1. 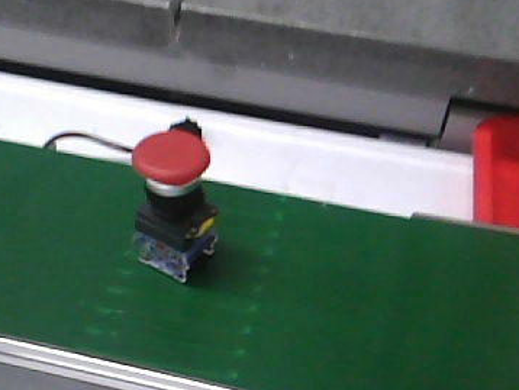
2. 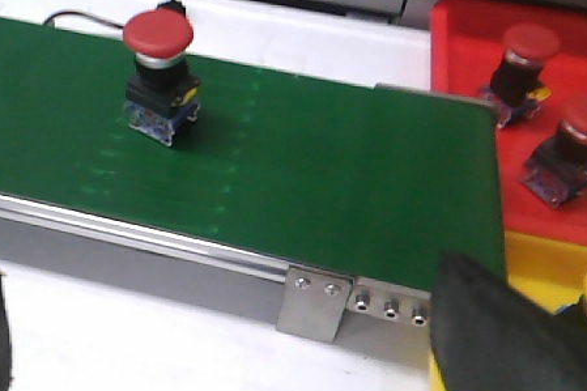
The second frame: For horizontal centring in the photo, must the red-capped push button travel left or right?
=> Right
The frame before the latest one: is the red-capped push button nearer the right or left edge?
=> Left
